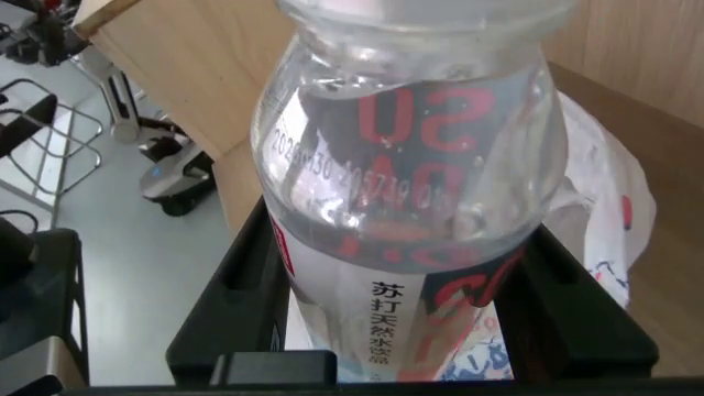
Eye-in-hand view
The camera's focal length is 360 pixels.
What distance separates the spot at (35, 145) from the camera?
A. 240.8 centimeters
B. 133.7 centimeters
A
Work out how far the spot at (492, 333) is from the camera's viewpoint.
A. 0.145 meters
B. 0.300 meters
B
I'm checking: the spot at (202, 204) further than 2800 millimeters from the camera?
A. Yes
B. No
B
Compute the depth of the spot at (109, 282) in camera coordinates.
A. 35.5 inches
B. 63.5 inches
B
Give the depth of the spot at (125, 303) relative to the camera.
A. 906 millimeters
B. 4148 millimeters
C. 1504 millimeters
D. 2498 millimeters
C
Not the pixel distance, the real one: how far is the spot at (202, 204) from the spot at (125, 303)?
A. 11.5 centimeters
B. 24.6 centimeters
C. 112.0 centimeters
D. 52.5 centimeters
D
